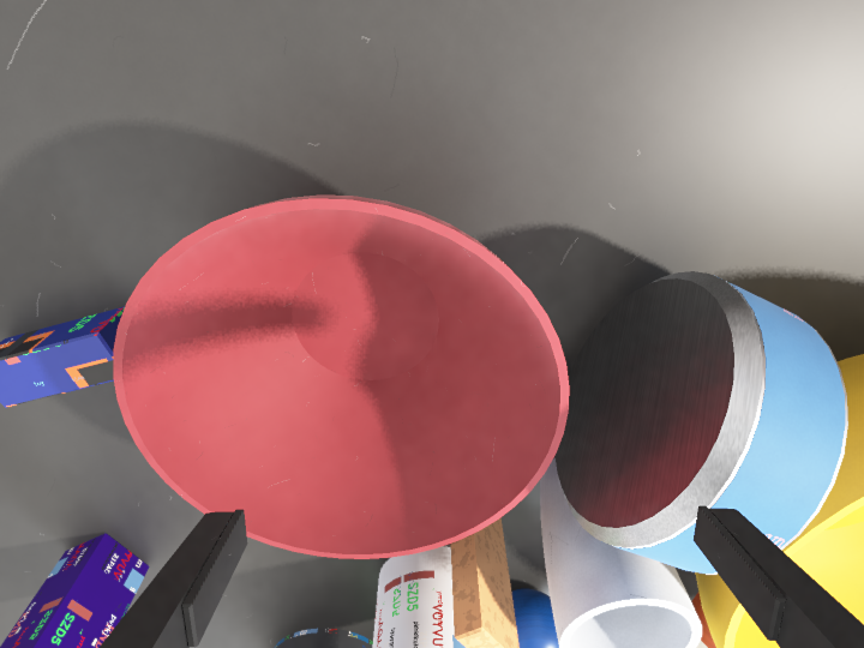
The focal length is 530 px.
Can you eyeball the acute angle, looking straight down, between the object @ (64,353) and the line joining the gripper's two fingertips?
Approx. 16 degrees
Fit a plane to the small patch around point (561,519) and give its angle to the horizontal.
Approx. 85 degrees
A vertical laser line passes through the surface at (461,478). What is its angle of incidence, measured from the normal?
Approx. 63 degrees
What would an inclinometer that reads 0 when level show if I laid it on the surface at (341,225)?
Approx. 54 degrees
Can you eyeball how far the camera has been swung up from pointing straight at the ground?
Approx. 30 degrees
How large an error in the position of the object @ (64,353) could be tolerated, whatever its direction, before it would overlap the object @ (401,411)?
Approx. 3 centimeters
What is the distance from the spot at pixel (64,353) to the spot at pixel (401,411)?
Approx. 12 centimeters
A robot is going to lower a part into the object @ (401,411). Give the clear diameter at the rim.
Approx. 12 centimeters
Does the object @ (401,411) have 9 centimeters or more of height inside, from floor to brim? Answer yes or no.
No
